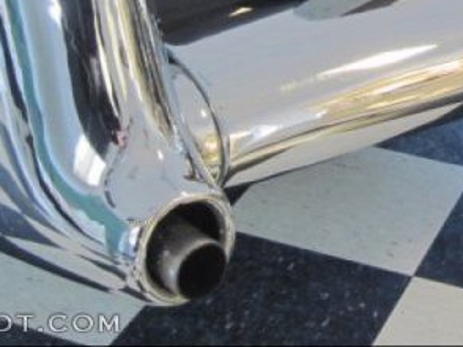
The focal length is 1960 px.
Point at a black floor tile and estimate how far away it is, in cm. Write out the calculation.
Position in the image: (279, 302)
Edges: (122, 333), (405, 286)
Size in pixels = √((405 − 122)² + (333 − 286)²) = 287 px
True size ≈ 33.7 cm
Distance = focal length × true size ÷ size in pixels = 1960 × 33.7 ÷ 287 = 230.1 cm
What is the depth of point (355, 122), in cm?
198.6
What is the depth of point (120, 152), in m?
1.777
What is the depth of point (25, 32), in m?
1.770
